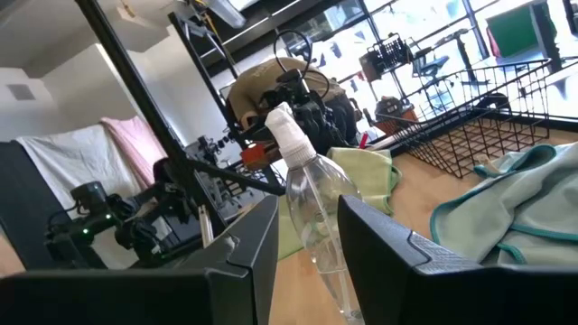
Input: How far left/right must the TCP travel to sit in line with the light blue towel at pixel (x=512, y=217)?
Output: Right: 9.3 in.
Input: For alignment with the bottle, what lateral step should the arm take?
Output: Right: 0.7 in.
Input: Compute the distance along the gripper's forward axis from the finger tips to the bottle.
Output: Around 6.4 in.
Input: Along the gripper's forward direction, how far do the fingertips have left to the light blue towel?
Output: Around 7.2 in.
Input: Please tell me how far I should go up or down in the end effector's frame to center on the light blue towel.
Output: Down: 4.5 in.
